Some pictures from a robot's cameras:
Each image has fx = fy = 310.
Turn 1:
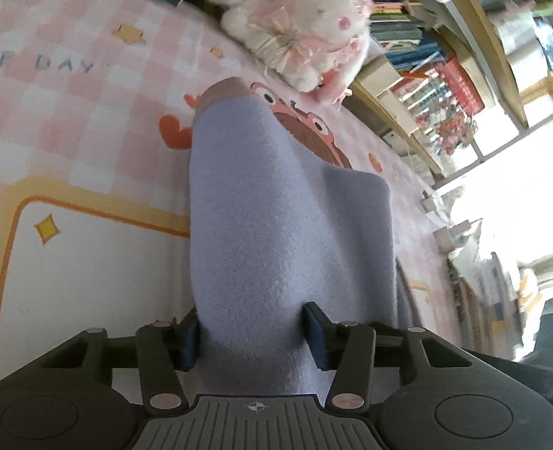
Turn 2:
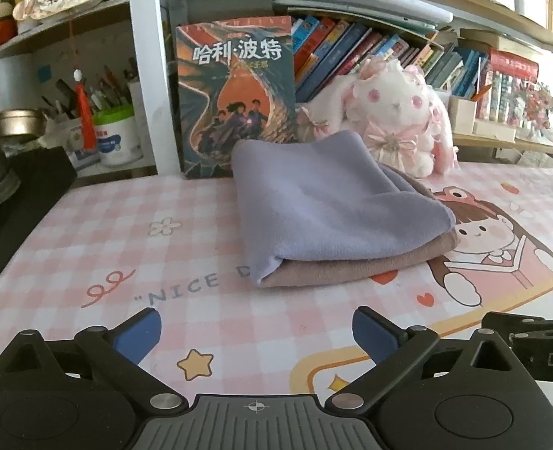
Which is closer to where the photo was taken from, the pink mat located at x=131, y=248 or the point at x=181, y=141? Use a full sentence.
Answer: In this photo, of the pink mat located at x=131, y=248 and the point at x=181, y=141, the one closer to the camera is the pink mat located at x=131, y=248.
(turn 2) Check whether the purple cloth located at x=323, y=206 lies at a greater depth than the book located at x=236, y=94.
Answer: No.
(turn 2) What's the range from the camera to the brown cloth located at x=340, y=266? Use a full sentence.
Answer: The brown cloth located at x=340, y=266 is at a depth of 24.5 cm.
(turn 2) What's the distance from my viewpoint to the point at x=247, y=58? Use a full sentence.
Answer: The distance between the camera and the point at x=247, y=58 comes out to 37.3 cm.
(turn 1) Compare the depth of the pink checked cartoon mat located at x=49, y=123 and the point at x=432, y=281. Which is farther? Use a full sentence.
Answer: In terms of distance to the camera, between the pink checked cartoon mat located at x=49, y=123 and the point at x=432, y=281 the larger belongs to the point at x=432, y=281.
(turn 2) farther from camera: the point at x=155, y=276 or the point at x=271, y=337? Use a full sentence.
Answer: Of the pair the point at x=155, y=276 and the point at x=271, y=337, the one farther out is the point at x=155, y=276.
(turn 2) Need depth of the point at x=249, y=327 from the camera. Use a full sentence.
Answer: The point at x=249, y=327 has a depth from the camera of 21.8 cm.
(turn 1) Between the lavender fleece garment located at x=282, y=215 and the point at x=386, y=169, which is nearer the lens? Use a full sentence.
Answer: Comparing how far the point at x=386, y=169 and the lavender fleece garment located at x=282, y=215 are from the camera, the nearer is the lavender fleece garment located at x=282, y=215.
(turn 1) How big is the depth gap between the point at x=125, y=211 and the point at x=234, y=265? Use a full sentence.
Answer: Relative to the camera, the point at x=125, y=211 is deeper than the point at x=234, y=265 by 3.3 cm.
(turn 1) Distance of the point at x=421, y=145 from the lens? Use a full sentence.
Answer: The point at x=421, y=145 is at a depth of 67.2 cm.
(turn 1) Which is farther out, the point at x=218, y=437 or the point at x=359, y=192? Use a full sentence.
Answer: Of the point at x=218, y=437 and the point at x=359, y=192, the one sitting further away is the point at x=359, y=192.
